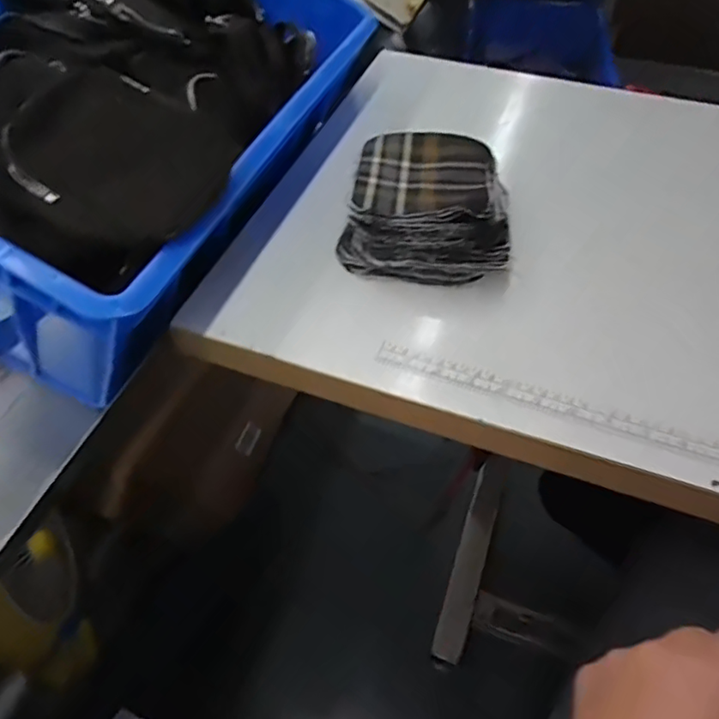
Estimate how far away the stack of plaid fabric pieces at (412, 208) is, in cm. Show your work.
Opposite edges: (336, 245), (511, 245)
True size ≈ 16.0 cm
Apparent size = 511 - 336 = 175 px
Focal length ≈ 570 px
Distance = focal length * true size / apparent size = 570 * 16.0 / 175 = 52.1 cm
